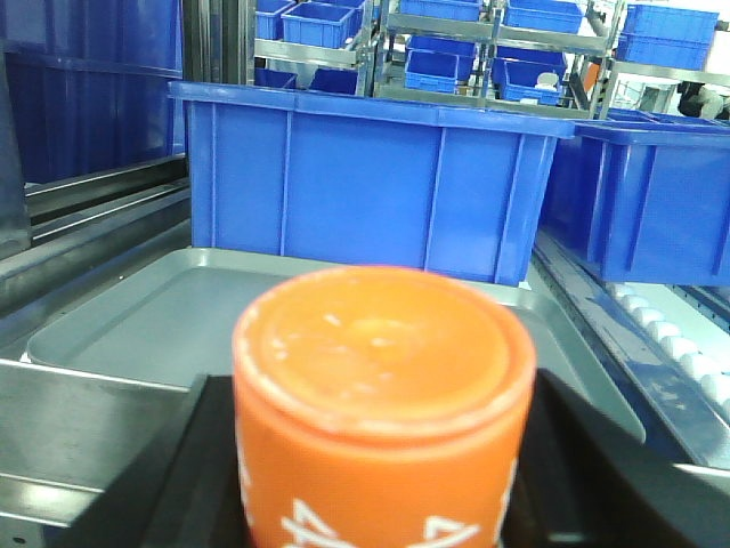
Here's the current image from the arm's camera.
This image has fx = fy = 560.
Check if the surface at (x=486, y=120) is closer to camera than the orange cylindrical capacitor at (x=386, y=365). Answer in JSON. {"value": false}
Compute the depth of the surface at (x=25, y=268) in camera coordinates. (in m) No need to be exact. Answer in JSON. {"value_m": 0.42}
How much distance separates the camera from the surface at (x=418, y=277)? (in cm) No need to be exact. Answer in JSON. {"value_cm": 10}
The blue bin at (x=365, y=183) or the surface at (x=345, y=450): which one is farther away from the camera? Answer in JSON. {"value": "blue bin at (x=365, y=183)"}
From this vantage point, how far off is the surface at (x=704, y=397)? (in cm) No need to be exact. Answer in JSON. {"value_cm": 36}
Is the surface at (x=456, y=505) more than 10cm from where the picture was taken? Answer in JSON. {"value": false}
